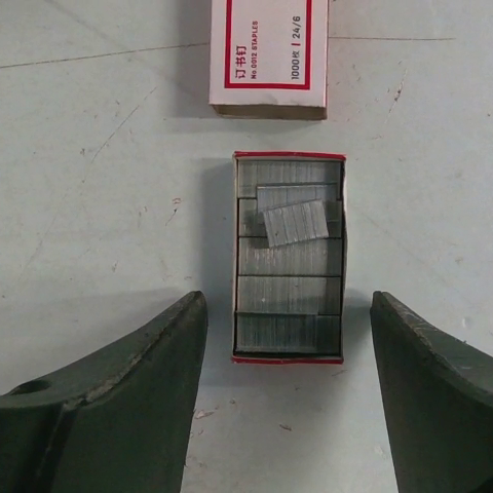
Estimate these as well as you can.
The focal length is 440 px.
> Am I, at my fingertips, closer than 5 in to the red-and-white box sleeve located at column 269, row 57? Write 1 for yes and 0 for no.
1
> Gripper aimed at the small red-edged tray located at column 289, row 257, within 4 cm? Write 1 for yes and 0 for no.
1
